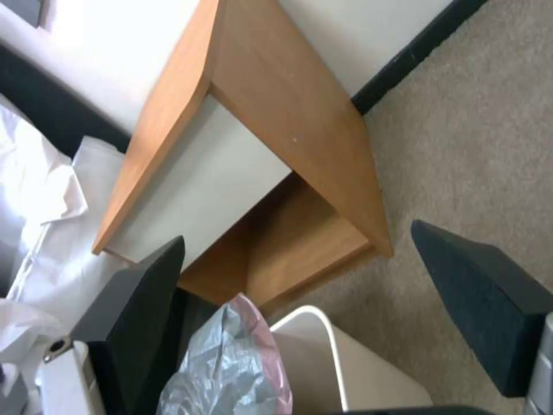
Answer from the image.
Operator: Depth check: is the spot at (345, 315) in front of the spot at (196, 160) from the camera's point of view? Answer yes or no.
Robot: no
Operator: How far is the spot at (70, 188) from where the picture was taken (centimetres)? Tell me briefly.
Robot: About 59.7 cm.
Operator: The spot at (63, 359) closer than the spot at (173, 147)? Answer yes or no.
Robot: yes
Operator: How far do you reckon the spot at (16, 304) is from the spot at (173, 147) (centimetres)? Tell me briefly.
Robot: Roughly 30.8 cm in a straight line.
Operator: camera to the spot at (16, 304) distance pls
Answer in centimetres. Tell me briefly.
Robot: It's 41.9 cm away.
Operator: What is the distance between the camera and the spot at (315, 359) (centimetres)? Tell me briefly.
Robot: Close to 39.0 cm.
